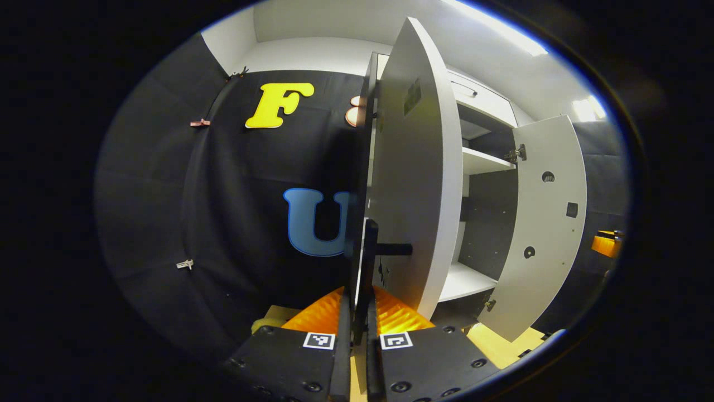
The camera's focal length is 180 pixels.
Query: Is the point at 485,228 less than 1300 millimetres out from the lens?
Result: yes
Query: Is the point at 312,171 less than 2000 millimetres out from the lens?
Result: yes
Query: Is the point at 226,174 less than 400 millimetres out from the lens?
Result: no
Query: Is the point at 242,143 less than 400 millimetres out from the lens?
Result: no
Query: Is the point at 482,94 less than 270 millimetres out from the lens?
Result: no
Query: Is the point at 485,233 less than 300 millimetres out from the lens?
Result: no
